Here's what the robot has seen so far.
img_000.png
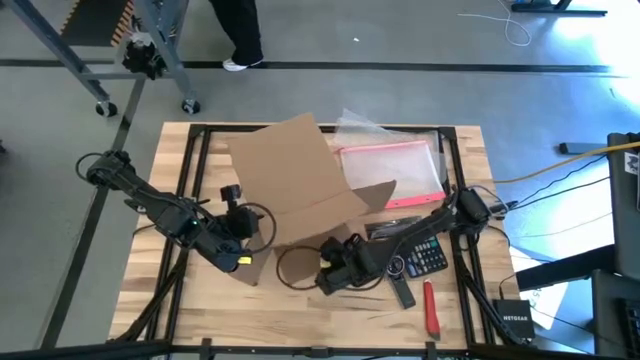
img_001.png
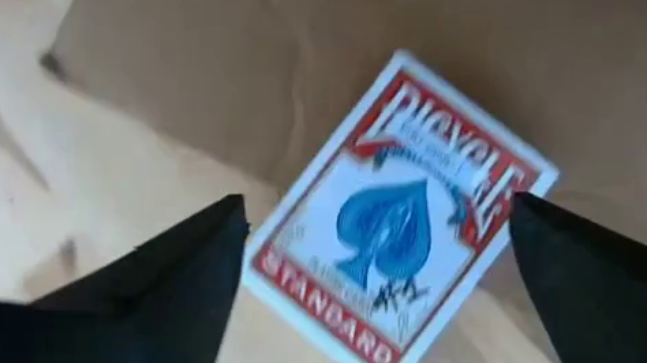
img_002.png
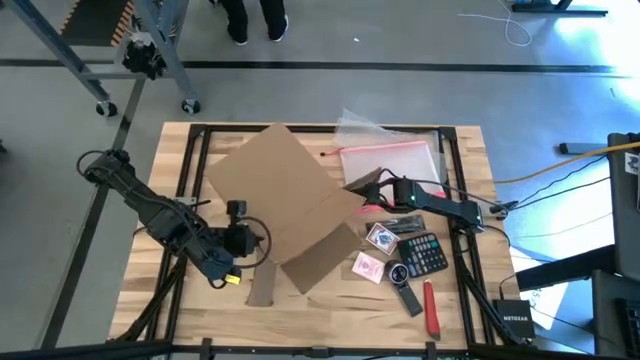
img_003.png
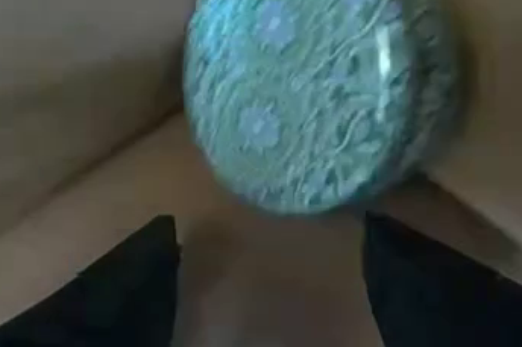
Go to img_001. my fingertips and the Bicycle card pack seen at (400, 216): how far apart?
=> Roughly 4.5cm
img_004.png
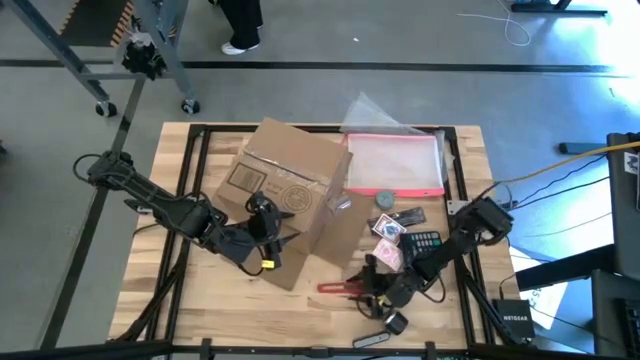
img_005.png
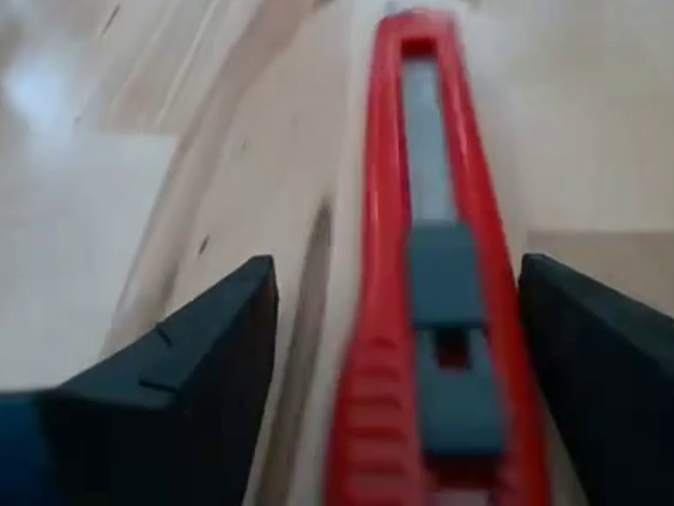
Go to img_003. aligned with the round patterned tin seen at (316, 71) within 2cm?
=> No
